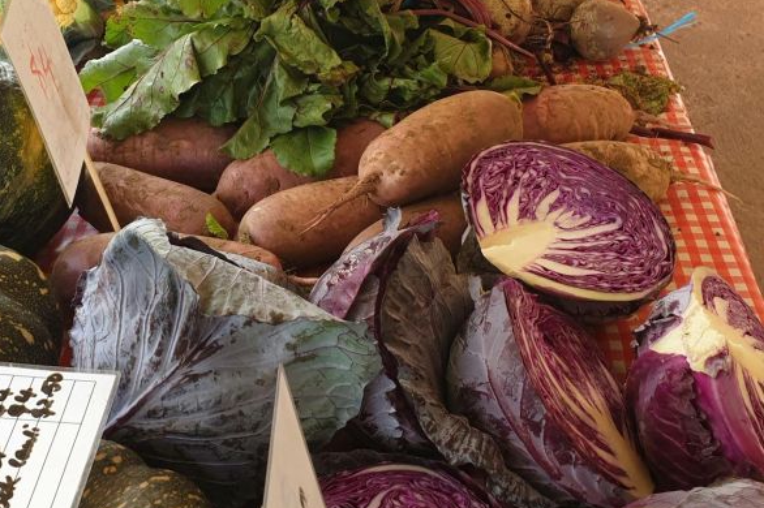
> How about the sweet potato at pixel column 95, row 250, does it exceed 6 cm across? Yes or no?
Yes.
> Given the halved red cabbage at pixel column 546, row 399 and the sweet potato at pixel column 95, row 250, return the one closer to the camera. Reply in plain English.
Looking at the halved red cabbage at pixel column 546, row 399 and the sweet potato at pixel column 95, row 250, the camera sits closer to the halved red cabbage.
> how long the halved red cabbage at pixel column 546, row 399 in real life
In centimetres, please. Reply in plain English.
From one end to the other, the halved red cabbage at pixel column 546, row 399 is roughly 18.5 cm.
> What is the maximum extent of the sweet potato at pixel column 95, row 250? In centimetres, please. Reply in plain English.
The true length of the sweet potato at pixel column 95, row 250, not its pixel size, is 20.8 cm.
